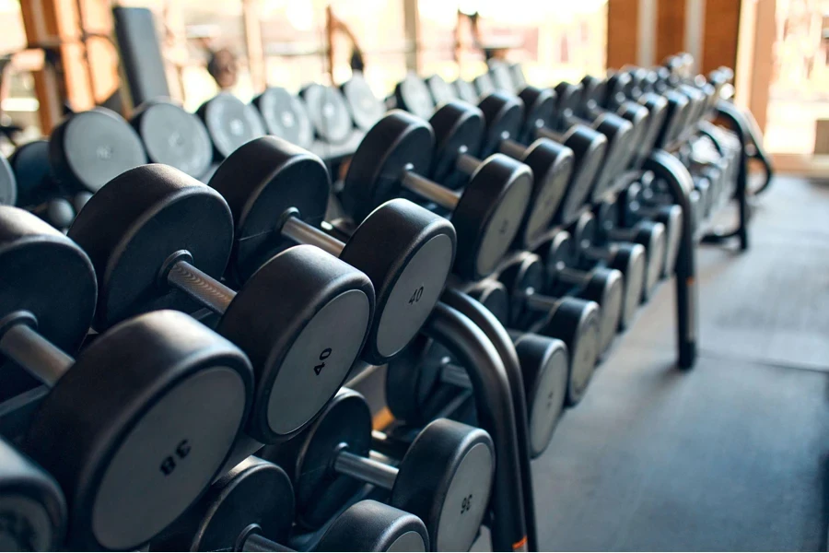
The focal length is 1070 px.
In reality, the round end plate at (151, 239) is 6.7 in wide.
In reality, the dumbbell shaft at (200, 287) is 1.1 in wide.
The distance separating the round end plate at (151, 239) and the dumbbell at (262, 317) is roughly 6.3 in.
